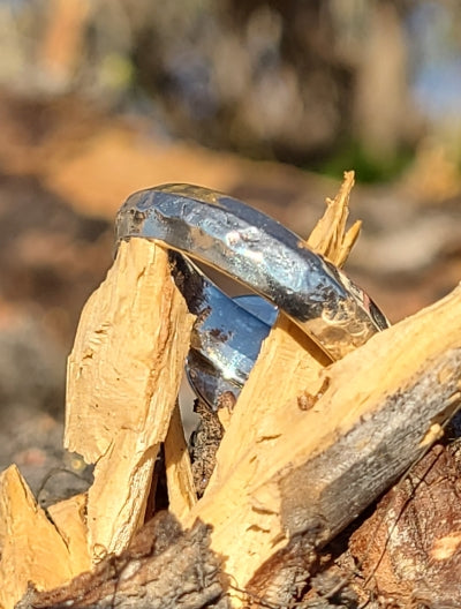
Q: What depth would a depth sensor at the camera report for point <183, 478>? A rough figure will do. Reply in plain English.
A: About 5 inches from the camera.
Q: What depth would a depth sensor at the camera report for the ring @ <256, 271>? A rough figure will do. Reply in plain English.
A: About 4 inches from the camera.
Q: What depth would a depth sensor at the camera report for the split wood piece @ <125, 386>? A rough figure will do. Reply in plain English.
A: About 5 inches from the camera.
